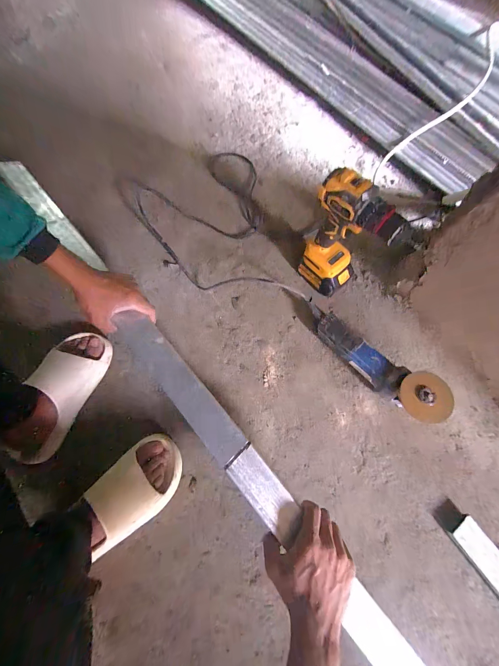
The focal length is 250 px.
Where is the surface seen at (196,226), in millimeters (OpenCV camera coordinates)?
(-139, -279, 670)

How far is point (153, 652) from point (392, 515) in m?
0.457

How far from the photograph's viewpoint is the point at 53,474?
0.416 m

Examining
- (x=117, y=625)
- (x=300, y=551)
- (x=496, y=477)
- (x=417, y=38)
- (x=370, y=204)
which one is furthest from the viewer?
(x=417, y=38)

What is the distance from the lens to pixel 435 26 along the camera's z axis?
0.642 m

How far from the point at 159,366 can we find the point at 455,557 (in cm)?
64.8

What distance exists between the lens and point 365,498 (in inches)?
18.63

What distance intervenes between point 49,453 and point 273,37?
1294 millimetres

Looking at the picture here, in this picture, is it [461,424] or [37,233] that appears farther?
[461,424]

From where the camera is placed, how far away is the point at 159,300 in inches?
23.55

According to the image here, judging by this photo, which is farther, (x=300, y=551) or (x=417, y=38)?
(x=417, y=38)

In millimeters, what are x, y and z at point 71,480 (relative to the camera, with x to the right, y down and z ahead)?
(-293, 242, 419)

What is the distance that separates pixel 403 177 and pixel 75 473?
0.965 meters

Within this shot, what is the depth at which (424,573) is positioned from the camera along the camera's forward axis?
0.434 metres

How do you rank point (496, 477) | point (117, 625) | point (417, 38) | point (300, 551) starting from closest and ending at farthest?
point (300, 551) < point (117, 625) < point (496, 477) < point (417, 38)

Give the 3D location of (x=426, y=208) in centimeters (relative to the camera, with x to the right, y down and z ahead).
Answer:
(42.3, -29.6, 60.9)

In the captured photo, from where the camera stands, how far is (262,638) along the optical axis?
416mm

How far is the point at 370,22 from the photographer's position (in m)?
0.701

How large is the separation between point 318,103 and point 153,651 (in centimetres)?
126.2

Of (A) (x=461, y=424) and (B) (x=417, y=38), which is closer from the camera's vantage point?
(A) (x=461, y=424)

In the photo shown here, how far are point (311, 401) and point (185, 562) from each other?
367 millimetres

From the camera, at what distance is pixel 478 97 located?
1.912 feet

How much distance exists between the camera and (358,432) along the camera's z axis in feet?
1.672
